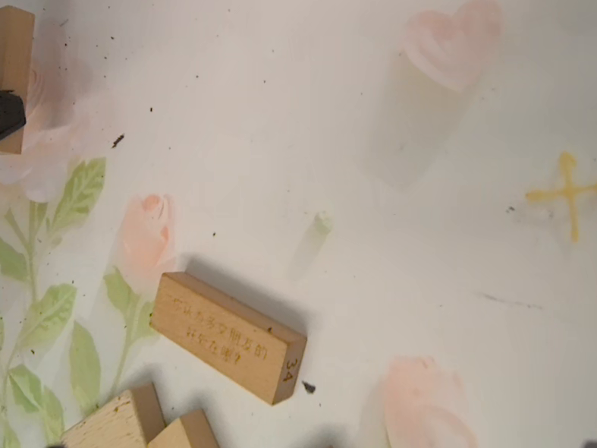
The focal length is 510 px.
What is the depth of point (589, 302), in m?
0.165
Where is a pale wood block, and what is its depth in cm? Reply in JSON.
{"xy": [216, 327], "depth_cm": 22.1}
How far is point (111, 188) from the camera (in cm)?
28.8
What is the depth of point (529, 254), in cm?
17.5
